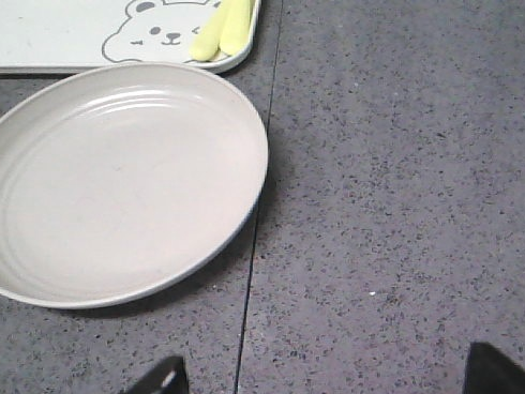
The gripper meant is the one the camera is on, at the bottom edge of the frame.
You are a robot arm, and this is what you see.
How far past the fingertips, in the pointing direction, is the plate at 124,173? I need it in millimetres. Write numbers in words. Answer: two hundred sixty-one millimetres
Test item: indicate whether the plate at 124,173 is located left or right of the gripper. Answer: left
